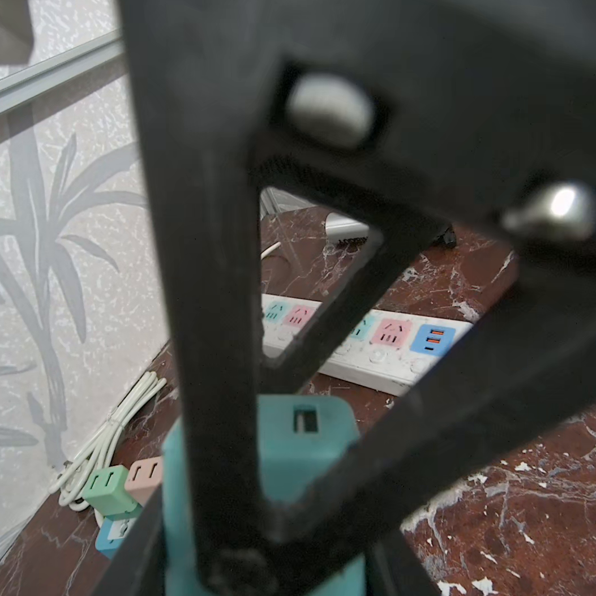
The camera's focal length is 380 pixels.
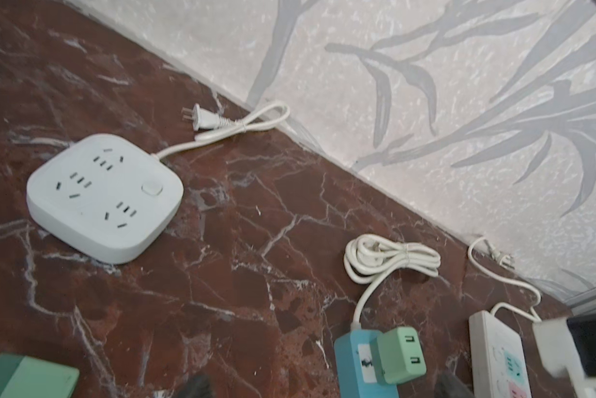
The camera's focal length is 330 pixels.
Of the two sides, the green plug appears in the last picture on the right.
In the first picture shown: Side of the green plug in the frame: left.
